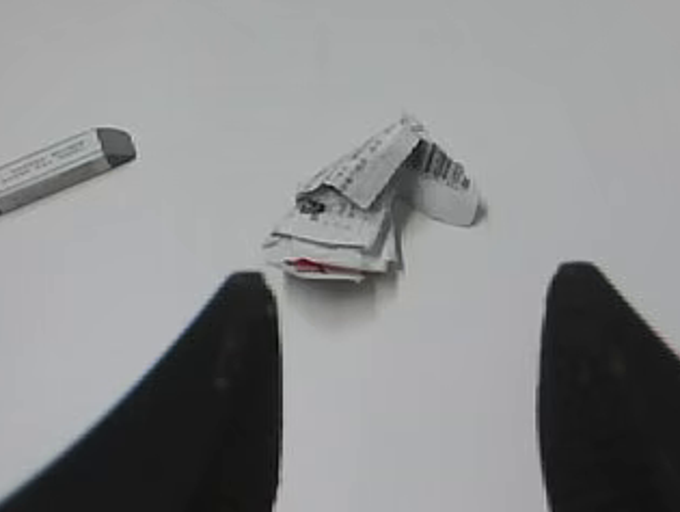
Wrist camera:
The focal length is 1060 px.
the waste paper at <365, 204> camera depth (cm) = 35.5
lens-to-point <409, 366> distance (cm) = 34.7
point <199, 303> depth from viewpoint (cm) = 37.1
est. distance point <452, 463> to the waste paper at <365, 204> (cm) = 8.7
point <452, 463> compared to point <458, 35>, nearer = point <452, 463>
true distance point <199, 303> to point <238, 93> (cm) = 9.1
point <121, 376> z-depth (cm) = 36.3
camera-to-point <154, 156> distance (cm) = 40.7
